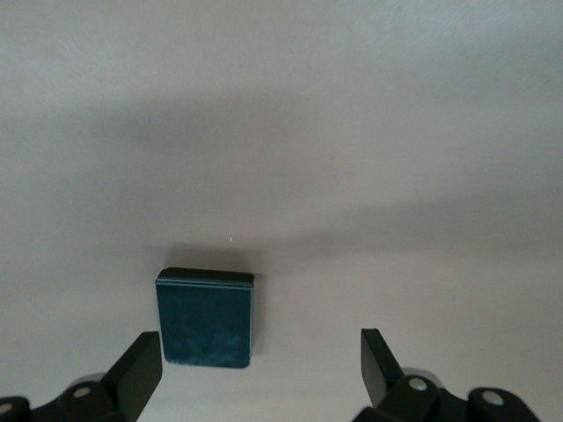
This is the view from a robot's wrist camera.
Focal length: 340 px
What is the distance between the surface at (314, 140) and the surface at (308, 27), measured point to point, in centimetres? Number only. 6.5
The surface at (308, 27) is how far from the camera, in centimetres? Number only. 19.6
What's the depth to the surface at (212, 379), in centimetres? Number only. 30.4
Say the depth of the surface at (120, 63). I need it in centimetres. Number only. 20.7
